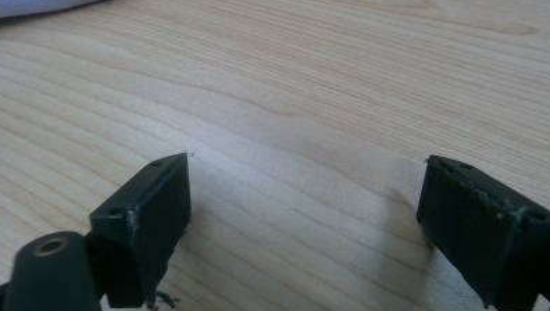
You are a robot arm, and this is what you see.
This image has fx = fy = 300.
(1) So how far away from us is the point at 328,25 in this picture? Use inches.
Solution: 5.9 in
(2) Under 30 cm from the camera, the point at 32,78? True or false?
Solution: true
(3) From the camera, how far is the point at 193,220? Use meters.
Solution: 0.102 m
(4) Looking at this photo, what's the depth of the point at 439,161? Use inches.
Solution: 3.3 in
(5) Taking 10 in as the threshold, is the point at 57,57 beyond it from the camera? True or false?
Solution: false
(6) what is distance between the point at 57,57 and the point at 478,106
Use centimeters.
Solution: 18.8 cm
